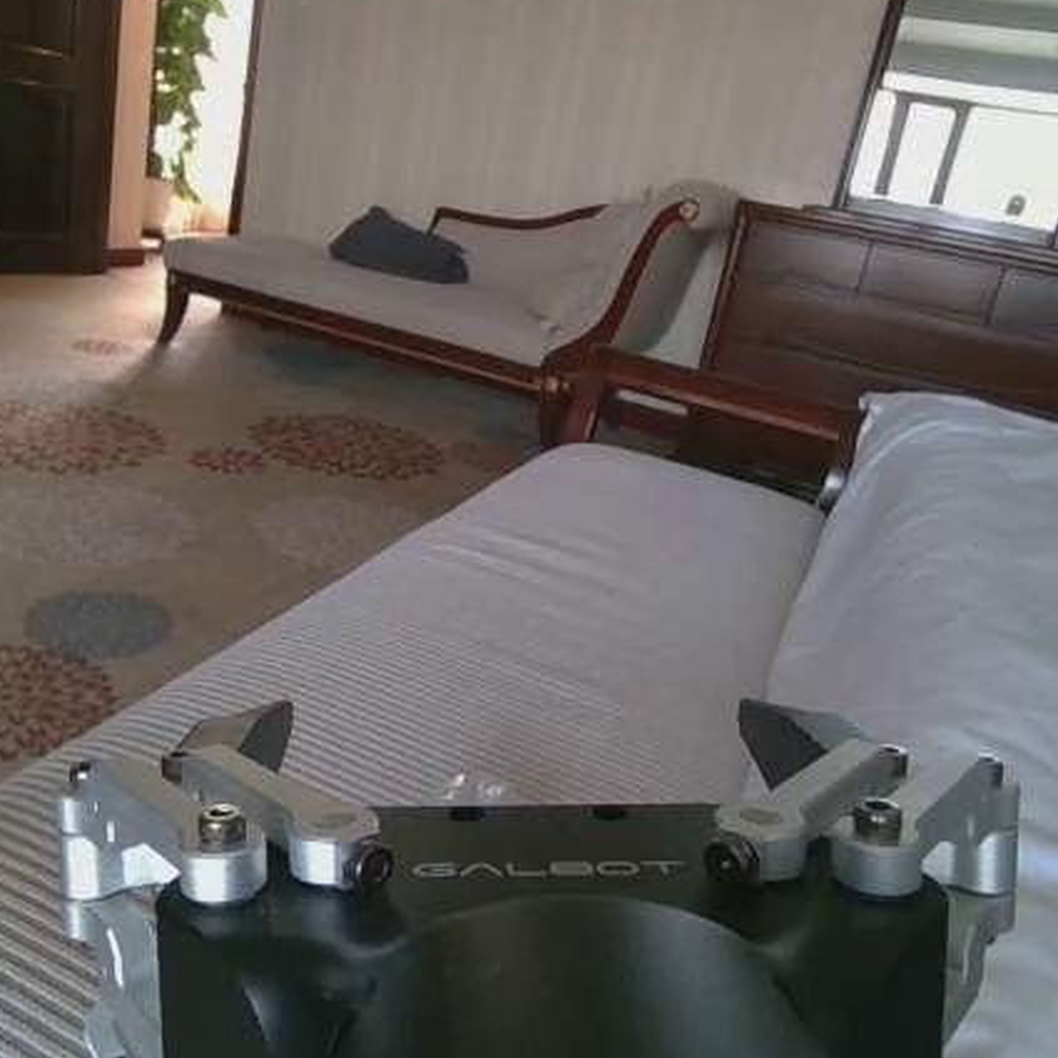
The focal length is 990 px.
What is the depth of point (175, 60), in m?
4.762
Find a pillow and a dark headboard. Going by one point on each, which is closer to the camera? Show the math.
Pillow: at (379, 245), depth ≈ 339.3 cm
Dark headboard: at (840, 307), depth ≈ 278.4 cm
Comparison: 278.4 < 339.3
Closer to the camera: dark headboard
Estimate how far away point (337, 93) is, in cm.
366.9
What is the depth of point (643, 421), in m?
3.464
